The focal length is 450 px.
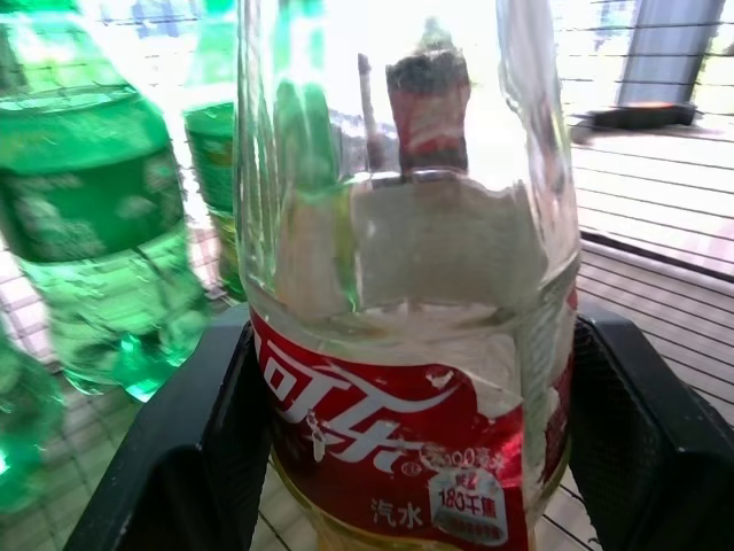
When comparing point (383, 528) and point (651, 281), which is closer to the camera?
point (383, 528)

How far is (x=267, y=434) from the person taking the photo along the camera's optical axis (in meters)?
0.076

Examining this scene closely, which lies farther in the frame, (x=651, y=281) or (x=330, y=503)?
(x=651, y=281)

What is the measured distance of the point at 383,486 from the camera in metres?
0.062

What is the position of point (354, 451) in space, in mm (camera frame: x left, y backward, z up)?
(2, -63, -24)

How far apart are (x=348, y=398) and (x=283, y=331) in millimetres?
13

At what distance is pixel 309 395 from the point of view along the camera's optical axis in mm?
64

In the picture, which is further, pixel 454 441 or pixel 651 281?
pixel 651 281

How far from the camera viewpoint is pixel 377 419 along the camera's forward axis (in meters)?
0.061

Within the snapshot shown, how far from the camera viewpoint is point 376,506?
0.064 m

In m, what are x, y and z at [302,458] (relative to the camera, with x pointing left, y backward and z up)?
(0.010, -0.068, -0.028)

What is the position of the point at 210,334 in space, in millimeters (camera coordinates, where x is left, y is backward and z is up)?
(27, -75, -10)

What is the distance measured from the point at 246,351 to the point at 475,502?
40 mm

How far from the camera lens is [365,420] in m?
0.061

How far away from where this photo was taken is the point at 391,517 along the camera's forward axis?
63 millimetres

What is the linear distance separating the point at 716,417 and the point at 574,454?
23 mm

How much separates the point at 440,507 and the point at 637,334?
0.041 metres

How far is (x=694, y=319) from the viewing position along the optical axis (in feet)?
0.860

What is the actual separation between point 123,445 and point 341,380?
0.031 m

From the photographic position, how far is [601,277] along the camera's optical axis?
313 millimetres
